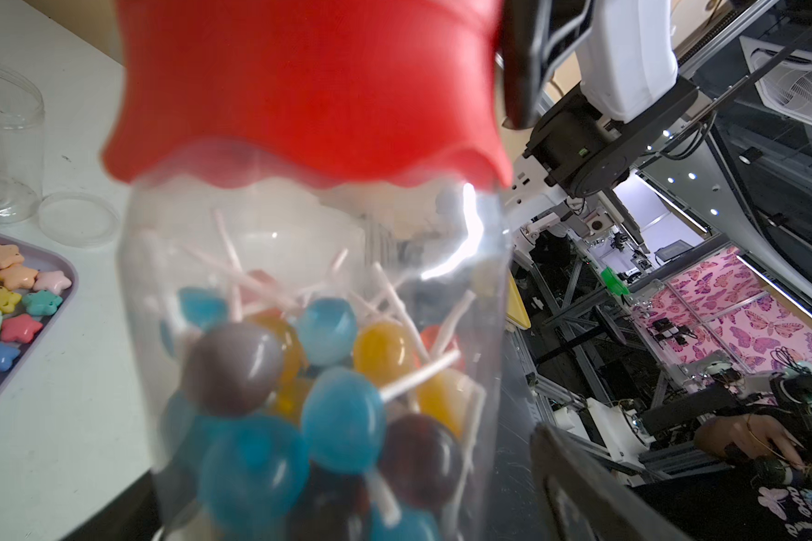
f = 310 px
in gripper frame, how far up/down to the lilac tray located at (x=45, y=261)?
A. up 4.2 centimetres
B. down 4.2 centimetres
B
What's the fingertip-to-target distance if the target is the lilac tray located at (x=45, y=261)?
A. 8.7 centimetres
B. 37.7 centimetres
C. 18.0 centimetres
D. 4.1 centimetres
B
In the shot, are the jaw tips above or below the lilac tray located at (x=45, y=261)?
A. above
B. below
B
